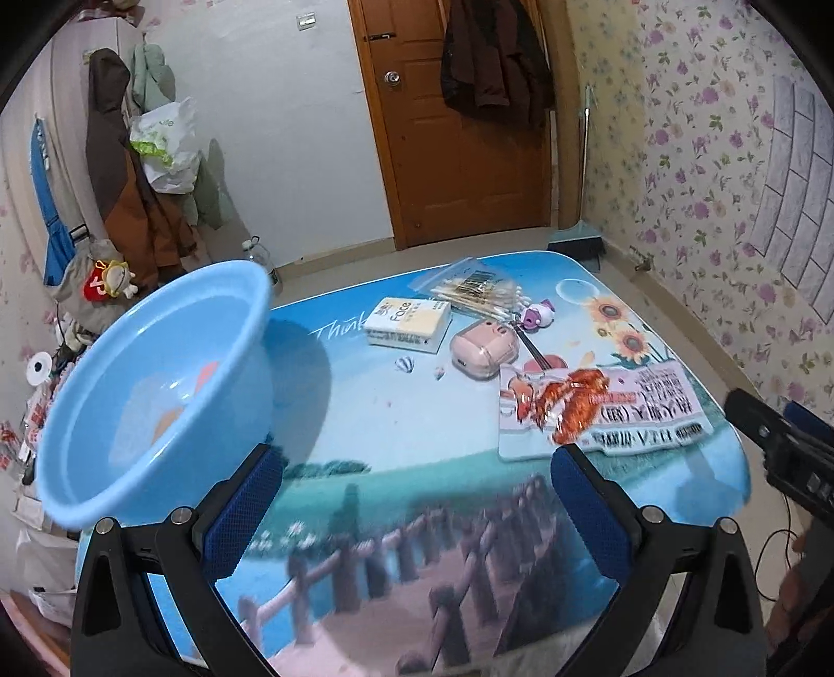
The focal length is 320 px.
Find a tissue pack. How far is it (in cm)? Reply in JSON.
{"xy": [406, 322], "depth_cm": 26.0}
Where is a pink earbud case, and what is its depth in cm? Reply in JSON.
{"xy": [482, 346], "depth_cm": 22.0}
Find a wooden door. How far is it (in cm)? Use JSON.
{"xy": [457, 129], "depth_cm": 123.5}
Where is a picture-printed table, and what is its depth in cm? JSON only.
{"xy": [395, 468], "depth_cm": 18.9}
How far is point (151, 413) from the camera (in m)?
0.24
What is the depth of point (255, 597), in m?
0.13
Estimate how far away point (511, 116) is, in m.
1.09
